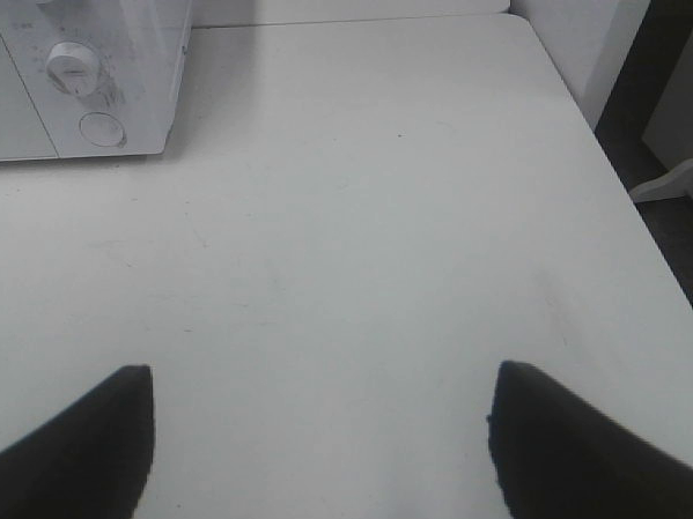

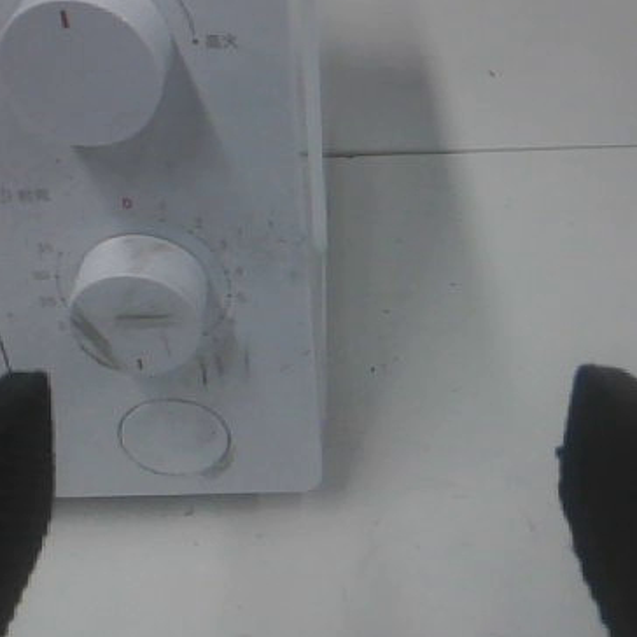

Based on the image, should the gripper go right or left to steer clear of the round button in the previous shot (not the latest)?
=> right
